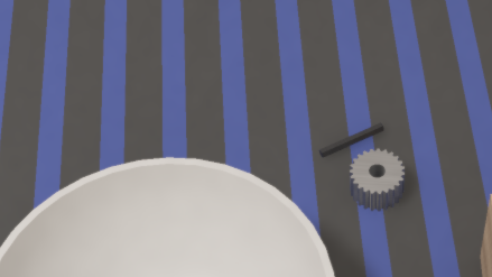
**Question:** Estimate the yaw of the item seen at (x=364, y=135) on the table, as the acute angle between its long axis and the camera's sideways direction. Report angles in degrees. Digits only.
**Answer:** 26

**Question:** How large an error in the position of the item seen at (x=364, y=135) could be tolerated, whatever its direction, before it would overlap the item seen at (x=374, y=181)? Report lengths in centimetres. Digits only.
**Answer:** 1.4

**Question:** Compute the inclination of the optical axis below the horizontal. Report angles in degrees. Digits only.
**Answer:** 53

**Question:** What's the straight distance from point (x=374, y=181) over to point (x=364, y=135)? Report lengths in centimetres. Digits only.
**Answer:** 3.5

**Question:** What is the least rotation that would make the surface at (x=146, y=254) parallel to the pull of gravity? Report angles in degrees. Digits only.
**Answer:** 41

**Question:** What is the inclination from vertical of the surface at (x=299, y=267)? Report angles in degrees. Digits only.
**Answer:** 23

